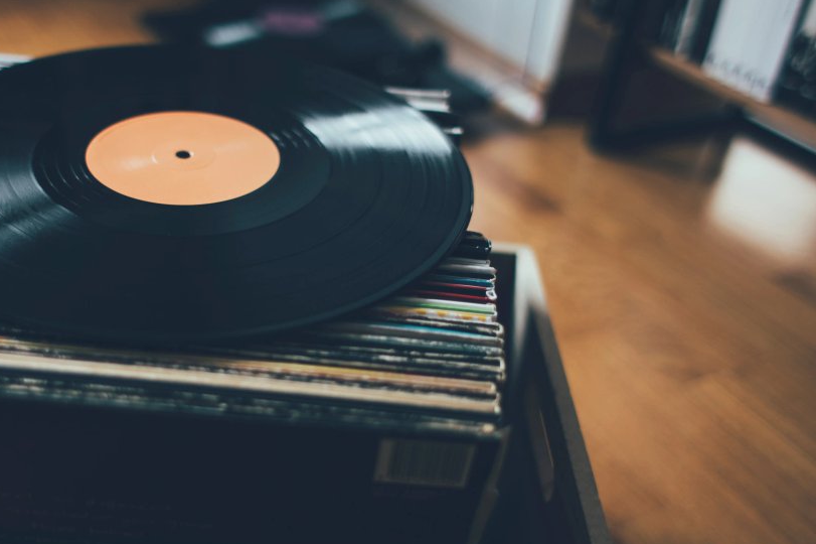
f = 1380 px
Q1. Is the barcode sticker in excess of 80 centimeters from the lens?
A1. No

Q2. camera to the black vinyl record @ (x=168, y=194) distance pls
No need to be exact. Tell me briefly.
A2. The depth is 69 centimeters.

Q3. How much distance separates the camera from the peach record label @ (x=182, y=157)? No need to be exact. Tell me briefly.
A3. The depth is 73 centimeters.

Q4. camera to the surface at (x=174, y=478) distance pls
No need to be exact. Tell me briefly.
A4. About 61 centimeters.

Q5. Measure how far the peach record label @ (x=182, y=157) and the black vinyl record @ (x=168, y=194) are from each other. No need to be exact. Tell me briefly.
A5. The distance is about 4 centimeters.

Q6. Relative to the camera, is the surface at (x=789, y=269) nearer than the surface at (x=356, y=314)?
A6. No

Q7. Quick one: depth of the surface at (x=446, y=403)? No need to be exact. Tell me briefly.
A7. Roughly 59 centimeters.

